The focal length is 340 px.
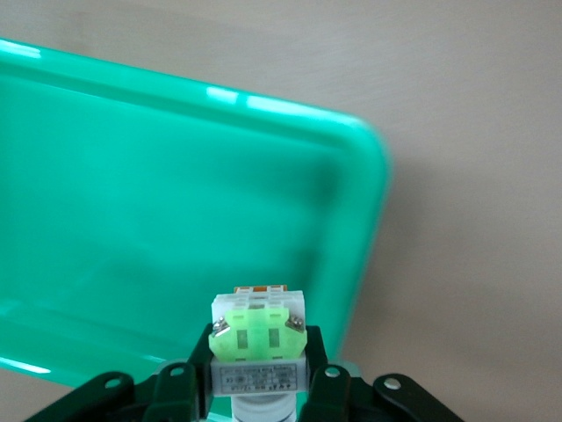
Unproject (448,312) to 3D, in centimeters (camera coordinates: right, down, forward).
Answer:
(12.7, 7.5, 26.1)

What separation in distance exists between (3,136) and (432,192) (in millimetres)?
326

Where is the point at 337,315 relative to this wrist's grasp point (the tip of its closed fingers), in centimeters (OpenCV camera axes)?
(5.0, 1.1, 8.4)

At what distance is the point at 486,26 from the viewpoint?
0.679ft

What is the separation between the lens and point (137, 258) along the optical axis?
0.278 metres

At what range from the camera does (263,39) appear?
223mm

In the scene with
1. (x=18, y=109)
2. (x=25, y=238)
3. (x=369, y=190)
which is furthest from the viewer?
(x=25, y=238)

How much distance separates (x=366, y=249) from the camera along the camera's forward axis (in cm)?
24.5

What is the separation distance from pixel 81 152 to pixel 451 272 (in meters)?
0.294

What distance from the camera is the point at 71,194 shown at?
26.9 cm

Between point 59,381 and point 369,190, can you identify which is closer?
point 369,190

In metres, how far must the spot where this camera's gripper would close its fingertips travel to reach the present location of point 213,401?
0.128

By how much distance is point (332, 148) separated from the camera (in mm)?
227

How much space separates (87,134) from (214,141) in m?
0.099

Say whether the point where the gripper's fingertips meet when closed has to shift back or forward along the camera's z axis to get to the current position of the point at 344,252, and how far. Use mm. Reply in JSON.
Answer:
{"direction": "forward", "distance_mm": 65}

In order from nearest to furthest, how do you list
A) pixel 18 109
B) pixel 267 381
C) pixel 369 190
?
pixel 267 381 < pixel 369 190 < pixel 18 109

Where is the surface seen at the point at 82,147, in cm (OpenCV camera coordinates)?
(-15.3, -5.1, 25.7)

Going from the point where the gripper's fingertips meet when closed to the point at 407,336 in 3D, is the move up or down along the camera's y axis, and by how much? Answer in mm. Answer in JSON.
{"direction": "down", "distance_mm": 35}

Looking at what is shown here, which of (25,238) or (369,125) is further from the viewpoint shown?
(25,238)

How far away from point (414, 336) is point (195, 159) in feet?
0.718

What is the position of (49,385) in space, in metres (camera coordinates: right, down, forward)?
(-0.226, 0.165, 0.327)

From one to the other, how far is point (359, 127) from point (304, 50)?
0.210 feet

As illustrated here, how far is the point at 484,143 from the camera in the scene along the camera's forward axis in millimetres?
225

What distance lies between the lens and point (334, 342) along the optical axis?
26.4cm

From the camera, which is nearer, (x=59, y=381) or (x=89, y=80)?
(x=89, y=80)

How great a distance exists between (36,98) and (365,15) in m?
0.242

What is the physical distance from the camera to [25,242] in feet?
0.939
